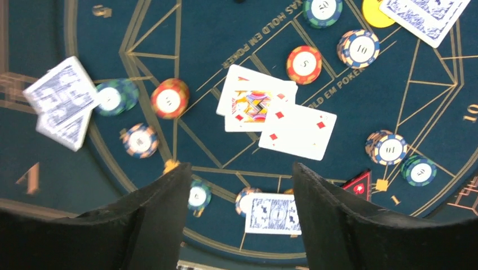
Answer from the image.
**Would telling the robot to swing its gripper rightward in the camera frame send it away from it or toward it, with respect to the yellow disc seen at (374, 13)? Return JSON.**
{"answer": "toward it"}

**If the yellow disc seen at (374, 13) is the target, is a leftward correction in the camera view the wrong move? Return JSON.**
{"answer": "yes"}

